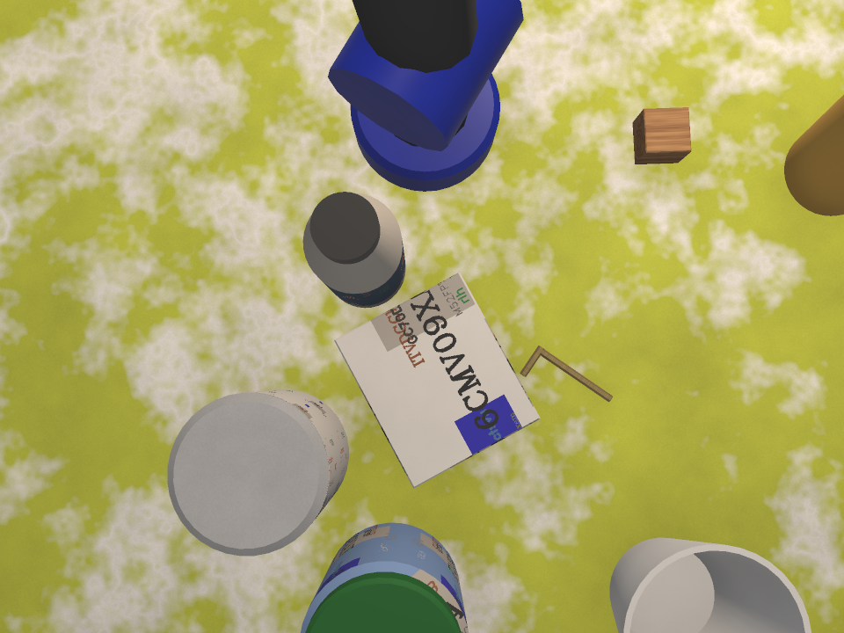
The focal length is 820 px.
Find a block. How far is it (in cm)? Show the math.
Location: (661, 135)
Edge pixels: (633, 136), (689, 134)
Apparent size = √((689 − 633)² + (136 − 134)²) = 56 px
True size ≈ 3.2 cm
Depth = focal length × true size ÷ apparent size = 820 × 3.2 ÷ 56 = 46.9 cm
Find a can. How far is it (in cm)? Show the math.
Location: (256, 469)
Edge pixels: (258, 391), (258, 555)
Apparent size = 555 − 391 = 164 px
True size ≈ 7.3 cm
Depth = focal length × true size ÷ apparent size = 820 × 7.3 ÷ 164 = 36.5 cm
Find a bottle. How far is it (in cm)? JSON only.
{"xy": [355, 249], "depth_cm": 35.3}
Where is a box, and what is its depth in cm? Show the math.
Location: (437, 380)
Edge pixels: (397, 306), (476, 453)
Apparent size = √((476 − 397)² + (453 − 306)²) = 167 px
True size ≈ 9.2 cm
Depth = focal length × true size ÷ apparent size = 820 × 9.2 ÷ 167 = 45.2 cm
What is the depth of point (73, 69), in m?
0.50
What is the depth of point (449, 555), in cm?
46.7
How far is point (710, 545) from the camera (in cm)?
38.9
